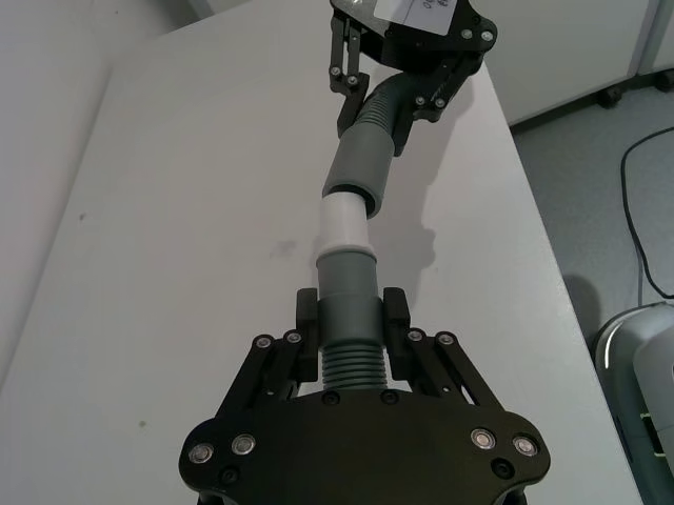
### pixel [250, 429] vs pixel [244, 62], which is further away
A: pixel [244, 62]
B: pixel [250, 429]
A

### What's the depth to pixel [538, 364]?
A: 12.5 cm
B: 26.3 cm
B

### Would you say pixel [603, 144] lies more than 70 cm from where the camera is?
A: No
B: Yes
B

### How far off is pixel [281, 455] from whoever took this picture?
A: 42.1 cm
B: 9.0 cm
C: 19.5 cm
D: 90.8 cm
B

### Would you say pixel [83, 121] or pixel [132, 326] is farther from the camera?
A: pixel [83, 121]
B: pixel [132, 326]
A

